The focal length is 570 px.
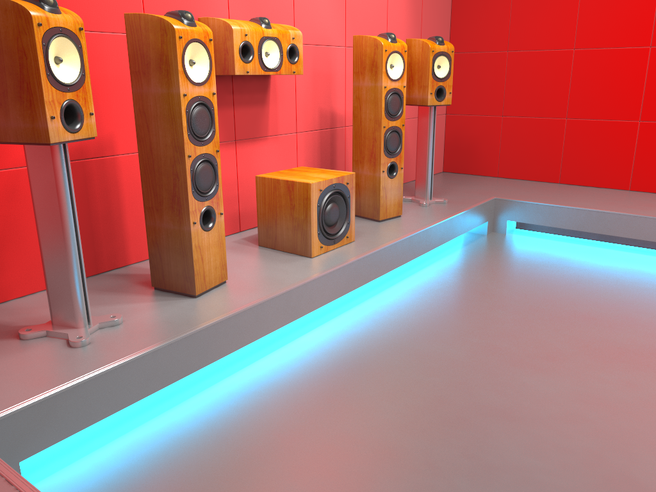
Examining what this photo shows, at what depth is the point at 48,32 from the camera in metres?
1.59

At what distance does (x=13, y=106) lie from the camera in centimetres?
164

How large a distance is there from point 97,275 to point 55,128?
97 cm

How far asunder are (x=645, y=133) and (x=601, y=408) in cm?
285

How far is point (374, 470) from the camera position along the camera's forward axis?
1614 millimetres

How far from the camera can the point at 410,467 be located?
162 centimetres

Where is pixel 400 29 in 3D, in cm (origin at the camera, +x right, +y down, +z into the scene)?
(52, -156, 409)

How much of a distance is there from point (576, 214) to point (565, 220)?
7cm

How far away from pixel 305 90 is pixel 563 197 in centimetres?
196

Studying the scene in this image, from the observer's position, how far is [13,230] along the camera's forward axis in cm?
216

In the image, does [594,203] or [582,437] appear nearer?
[582,437]

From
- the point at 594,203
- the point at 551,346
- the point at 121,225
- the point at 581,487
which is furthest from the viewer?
the point at 594,203

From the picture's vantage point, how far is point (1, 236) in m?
2.13

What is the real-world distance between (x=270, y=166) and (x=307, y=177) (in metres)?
0.60

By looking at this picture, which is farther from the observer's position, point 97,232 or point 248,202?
point 248,202

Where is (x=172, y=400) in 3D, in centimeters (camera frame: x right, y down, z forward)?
(-54, 53, 197)

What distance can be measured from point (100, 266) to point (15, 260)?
0.37 meters

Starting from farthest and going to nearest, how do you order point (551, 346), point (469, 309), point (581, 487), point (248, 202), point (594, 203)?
point (594, 203)
point (248, 202)
point (469, 309)
point (551, 346)
point (581, 487)

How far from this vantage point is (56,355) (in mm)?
1762

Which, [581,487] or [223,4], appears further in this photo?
[223,4]

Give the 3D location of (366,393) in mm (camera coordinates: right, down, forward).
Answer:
(137, 521, 2003)

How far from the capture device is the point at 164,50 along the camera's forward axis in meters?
1.97

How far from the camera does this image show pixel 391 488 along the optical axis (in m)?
1.54
